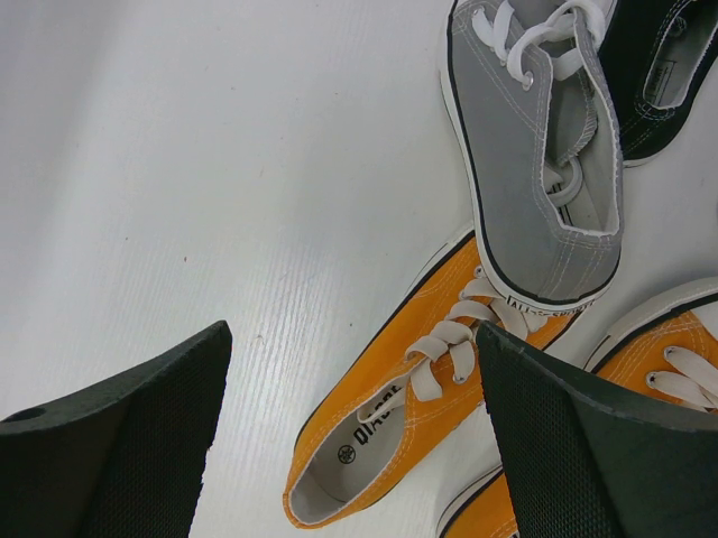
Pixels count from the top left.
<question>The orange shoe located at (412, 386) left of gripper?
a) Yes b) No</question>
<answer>b</answer>
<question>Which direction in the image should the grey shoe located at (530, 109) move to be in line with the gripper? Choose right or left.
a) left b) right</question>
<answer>a</answer>
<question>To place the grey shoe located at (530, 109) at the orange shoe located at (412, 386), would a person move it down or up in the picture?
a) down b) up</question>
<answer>a</answer>
